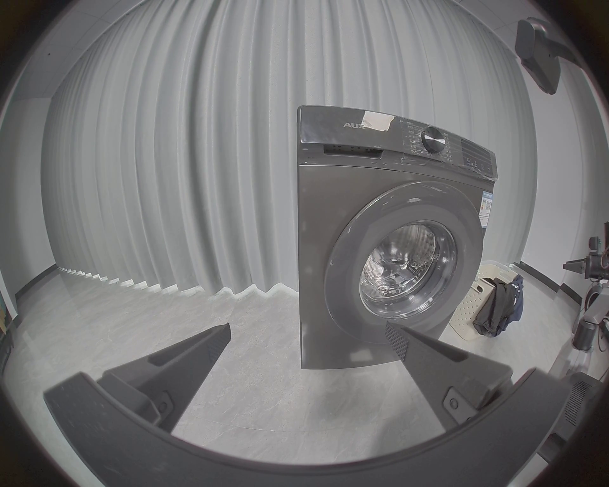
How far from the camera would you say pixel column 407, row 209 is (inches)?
About 12.2 inches
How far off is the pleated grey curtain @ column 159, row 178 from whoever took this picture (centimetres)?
About 72.5 centimetres
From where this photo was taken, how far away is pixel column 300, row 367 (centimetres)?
About 57.6 centimetres
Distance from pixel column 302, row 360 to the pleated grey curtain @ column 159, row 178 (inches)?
About 46.2 inches
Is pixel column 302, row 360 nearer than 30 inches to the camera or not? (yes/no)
Yes
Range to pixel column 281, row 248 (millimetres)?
About 938 millimetres
